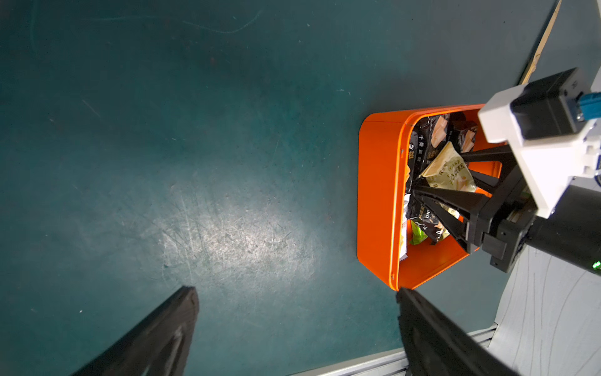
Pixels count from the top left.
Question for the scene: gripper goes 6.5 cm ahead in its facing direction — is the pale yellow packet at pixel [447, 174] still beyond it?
yes
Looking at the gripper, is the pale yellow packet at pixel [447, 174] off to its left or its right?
right
